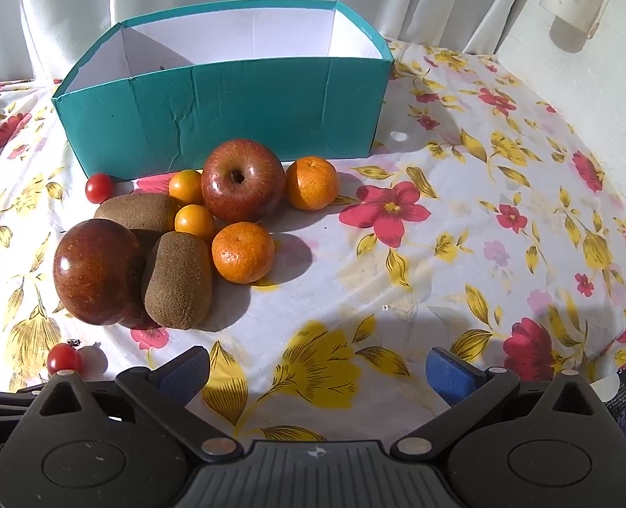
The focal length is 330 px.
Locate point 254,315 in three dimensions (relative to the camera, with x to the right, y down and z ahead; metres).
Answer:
(-0.040, 0.042, 0.223)

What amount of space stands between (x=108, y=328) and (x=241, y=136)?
0.189 meters

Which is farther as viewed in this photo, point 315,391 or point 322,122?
point 322,122

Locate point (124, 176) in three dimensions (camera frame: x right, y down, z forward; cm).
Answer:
(-17.9, -7.6, 27.5)

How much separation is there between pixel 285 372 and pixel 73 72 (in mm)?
324

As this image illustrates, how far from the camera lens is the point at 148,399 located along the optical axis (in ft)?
0.222

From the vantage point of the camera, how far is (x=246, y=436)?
0.177 m

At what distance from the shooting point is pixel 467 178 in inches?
12.71

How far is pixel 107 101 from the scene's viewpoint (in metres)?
0.203

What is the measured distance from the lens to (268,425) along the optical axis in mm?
182

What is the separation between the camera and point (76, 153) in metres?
0.236

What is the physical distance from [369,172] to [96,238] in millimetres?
239

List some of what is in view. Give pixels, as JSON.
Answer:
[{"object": "white wall", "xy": [579, 81]}]

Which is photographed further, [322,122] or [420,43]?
[420,43]

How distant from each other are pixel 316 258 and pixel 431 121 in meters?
0.252

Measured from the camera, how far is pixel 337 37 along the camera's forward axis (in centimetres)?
36.3

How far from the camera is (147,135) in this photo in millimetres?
243

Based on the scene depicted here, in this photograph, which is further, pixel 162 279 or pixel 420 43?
pixel 420 43
